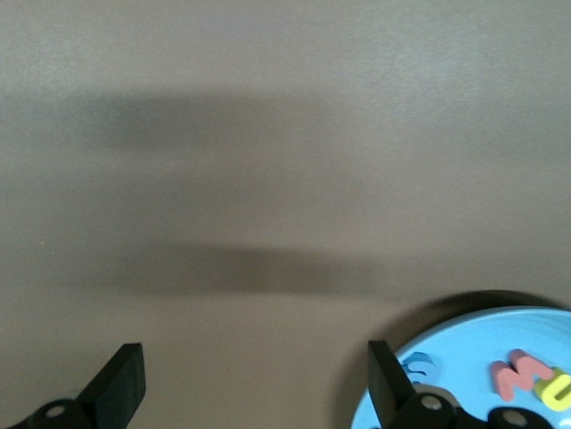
- 3D distance between the spot at pixel [289, 367] and the spot at pixel [517, 403]: 15.2 cm
- 3D distance between the spot at pixel [119, 208] and the spot at pixel [6, 386]: 16.8 cm
- 3D distance between the spot at pixel [549, 395] and the spot at pixel [503, 302]: 6.8 cm
- the spot at pixel [549, 395] z-depth: 24.3 cm
- the spot at pixel [119, 208] camera range: 22.7 cm
- nearest to cam (the spot at pixel [6, 386]|the spot at pixel [403, 287]): the spot at pixel [403, 287]
- the spot at pixel [503, 302] depth from viewpoint: 23.7 cm
